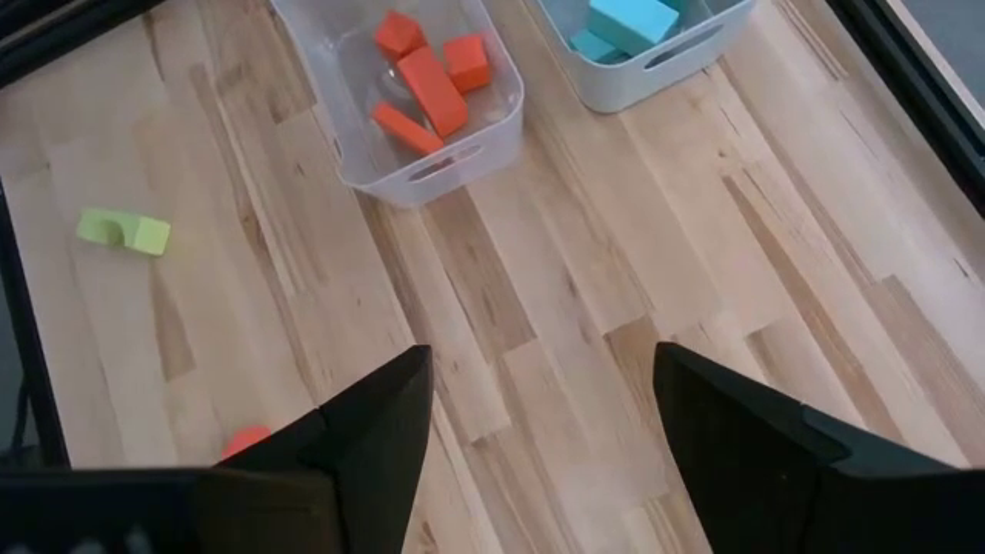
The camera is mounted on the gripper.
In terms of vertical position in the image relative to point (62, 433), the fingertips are further up.
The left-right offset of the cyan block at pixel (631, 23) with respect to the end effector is 3.3 inches to the right.
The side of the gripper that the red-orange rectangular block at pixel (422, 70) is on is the left.
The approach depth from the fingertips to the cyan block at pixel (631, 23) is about 12.2 inches.
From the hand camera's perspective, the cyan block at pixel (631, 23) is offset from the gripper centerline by 4.0 inches up.
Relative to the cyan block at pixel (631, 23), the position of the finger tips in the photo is lower.
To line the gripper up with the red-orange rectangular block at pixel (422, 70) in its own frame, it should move 2.9 inches to the left and 2.8 inches up.
